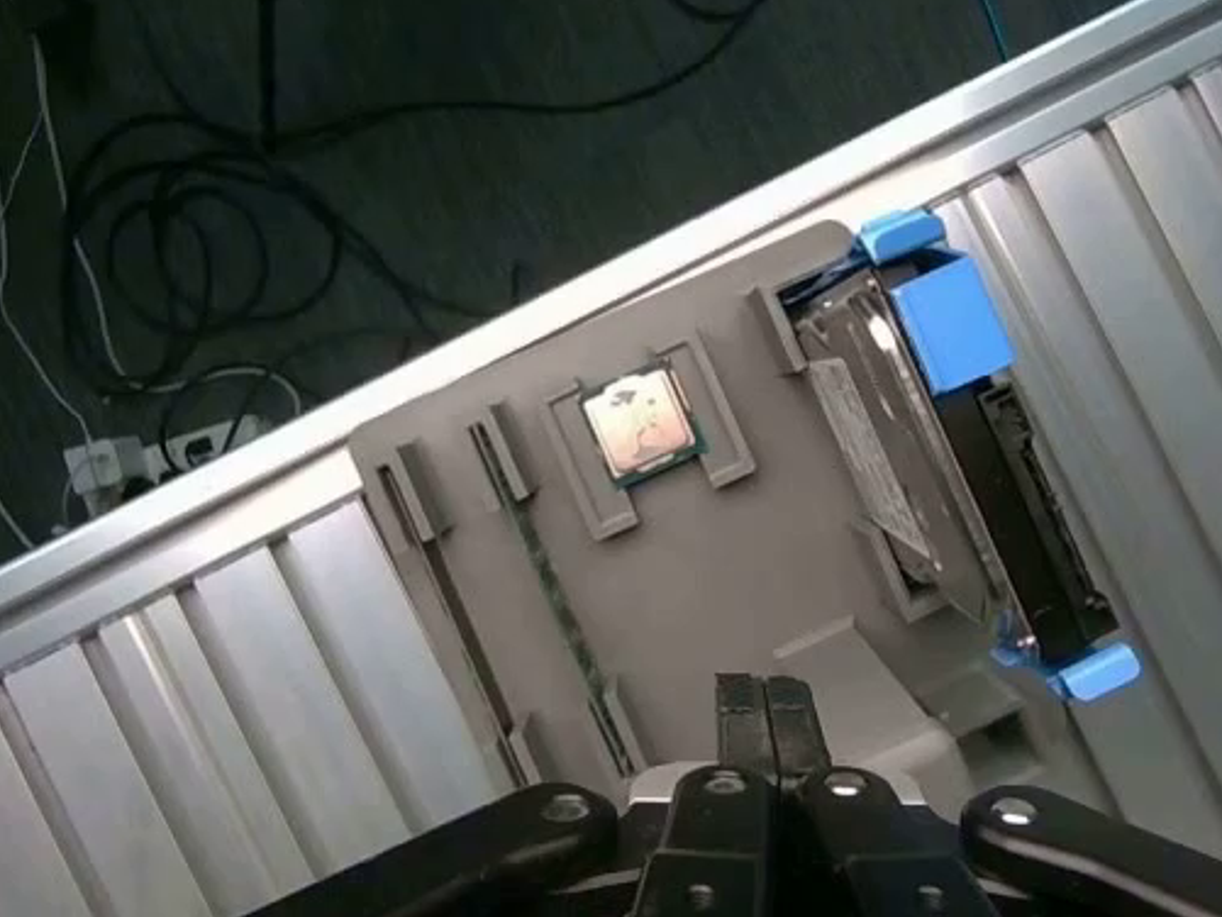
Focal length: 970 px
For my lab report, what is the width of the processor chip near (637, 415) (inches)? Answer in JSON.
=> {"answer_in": 1.4}
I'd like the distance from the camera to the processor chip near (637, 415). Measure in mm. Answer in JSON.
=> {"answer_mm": 352}
